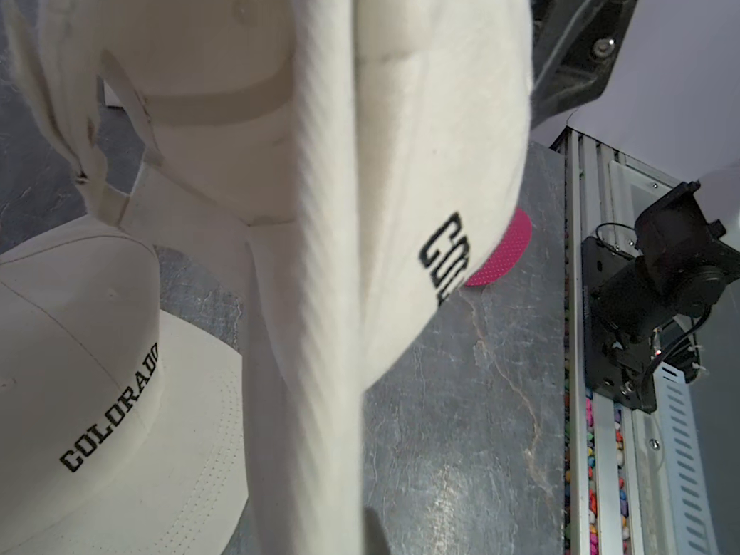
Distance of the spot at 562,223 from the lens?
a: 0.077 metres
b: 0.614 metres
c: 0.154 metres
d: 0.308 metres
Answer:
b
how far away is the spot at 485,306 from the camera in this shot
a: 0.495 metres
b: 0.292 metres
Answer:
a
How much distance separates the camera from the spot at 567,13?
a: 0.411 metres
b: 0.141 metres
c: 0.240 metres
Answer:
b
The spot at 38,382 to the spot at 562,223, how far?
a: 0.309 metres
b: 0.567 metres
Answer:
b
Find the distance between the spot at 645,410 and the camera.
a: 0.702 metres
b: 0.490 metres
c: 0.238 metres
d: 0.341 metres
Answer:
b
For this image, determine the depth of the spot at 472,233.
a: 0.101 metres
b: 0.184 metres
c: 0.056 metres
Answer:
a
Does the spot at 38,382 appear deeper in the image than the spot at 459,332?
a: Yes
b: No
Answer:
b
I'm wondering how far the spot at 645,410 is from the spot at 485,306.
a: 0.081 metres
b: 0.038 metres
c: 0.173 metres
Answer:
c
